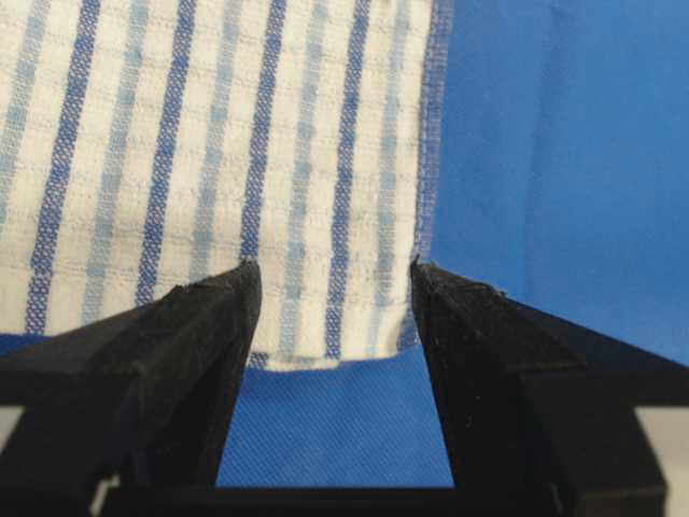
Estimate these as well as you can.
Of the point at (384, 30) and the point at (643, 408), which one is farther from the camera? The point at (384, 30)
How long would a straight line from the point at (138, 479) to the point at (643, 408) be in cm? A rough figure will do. 7 cm
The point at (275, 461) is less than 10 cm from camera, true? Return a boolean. False
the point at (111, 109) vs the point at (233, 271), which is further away The point at (111, 109)
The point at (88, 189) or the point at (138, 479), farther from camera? The point at (88, 189)
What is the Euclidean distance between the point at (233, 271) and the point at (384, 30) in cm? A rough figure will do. 11 cm
